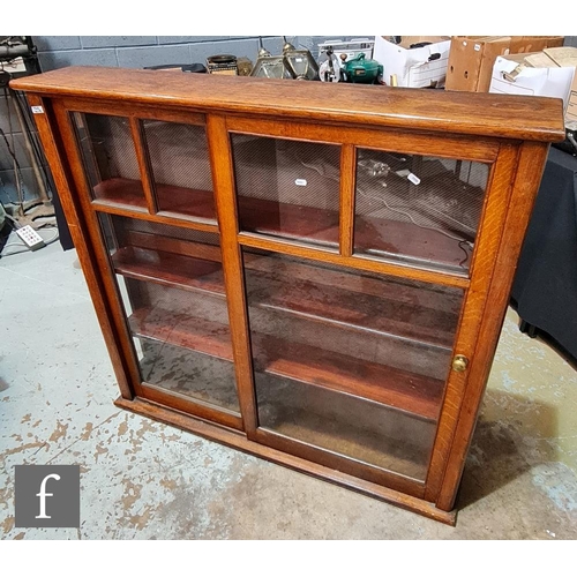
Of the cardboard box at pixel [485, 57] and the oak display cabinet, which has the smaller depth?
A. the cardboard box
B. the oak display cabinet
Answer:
B. the oak display cabinet
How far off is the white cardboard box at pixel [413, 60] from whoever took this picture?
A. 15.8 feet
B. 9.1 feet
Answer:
B. 9.1 feet
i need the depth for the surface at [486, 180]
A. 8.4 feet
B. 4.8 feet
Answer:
B. 4.8 feet
